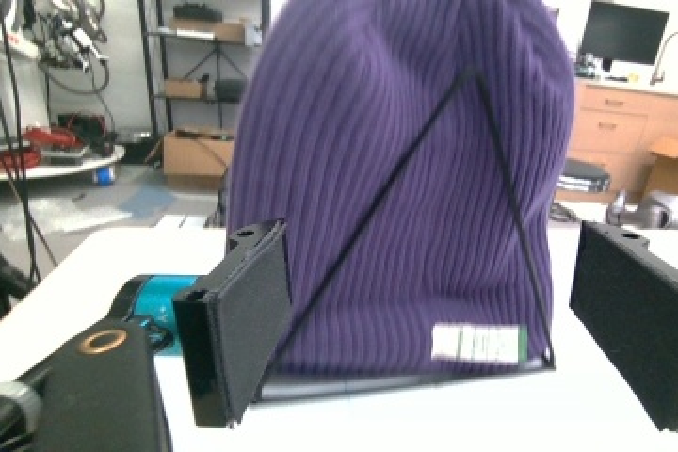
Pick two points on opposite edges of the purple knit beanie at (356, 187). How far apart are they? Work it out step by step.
True size ~ 17.0 cm
Edge pixels: (230, 187), (554, 187)
Size in the image = 554 - 230 = 324 px
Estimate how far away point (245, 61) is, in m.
2.90
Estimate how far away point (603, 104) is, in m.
2.76
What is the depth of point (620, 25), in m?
2.97
